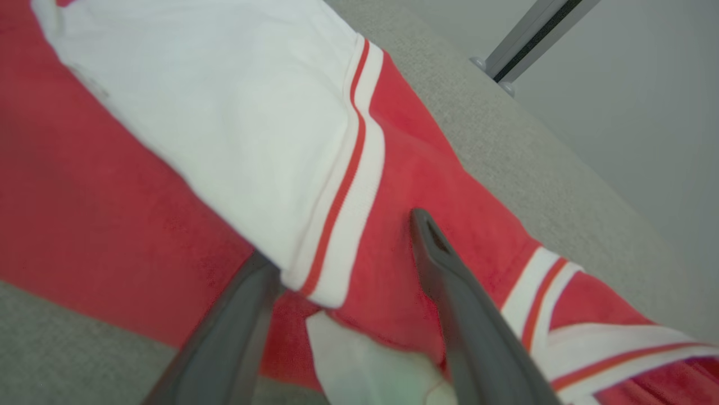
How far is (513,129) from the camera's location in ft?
0.729

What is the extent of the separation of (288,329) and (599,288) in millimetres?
139

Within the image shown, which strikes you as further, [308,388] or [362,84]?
[362,84]

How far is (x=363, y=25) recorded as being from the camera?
20.3 cm

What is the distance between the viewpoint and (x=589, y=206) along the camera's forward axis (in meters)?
0.216

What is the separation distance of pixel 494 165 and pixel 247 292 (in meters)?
0.174

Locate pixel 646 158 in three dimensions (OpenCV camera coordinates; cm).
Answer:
(48.1, -6.6, 43.3)

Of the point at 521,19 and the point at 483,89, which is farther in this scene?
the point at 521,19

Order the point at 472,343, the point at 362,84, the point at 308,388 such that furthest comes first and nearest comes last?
the point at 362,84 → the point at 308,388 → the point at 472,343

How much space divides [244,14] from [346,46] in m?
0.049

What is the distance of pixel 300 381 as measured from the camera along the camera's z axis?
9.2cm

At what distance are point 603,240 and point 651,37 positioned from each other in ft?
1.193

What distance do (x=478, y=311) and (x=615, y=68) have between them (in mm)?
536

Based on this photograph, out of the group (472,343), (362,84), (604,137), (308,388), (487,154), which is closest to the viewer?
(472,343)

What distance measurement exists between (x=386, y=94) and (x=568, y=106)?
0.489 metres

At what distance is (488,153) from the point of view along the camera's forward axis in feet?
0.622

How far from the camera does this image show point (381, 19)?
22.1 centimetres

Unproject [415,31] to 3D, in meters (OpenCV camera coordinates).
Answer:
(0.051, -0.145, 0.237)

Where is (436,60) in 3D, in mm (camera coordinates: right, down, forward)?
(65, -113, 224)

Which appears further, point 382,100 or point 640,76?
point 640,76

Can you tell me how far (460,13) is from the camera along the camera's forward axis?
479 mm

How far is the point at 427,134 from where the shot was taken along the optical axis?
5.69 inches

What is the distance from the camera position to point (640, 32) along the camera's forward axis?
1.160 feet
